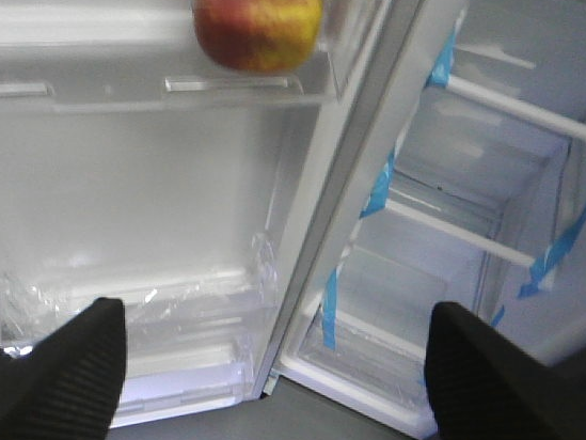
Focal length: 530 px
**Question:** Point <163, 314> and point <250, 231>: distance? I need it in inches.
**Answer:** about 5.9in

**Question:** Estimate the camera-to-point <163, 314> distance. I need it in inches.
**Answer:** about 23.5in

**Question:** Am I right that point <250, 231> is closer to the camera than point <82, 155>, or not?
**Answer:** no

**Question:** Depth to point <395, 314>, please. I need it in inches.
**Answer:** about 50.8in

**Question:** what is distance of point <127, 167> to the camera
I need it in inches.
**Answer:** about 17.0in

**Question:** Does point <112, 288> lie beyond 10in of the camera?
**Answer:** yes

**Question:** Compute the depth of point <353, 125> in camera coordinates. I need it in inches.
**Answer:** about 17.3in

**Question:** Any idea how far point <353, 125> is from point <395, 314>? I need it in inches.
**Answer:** about 36.5in

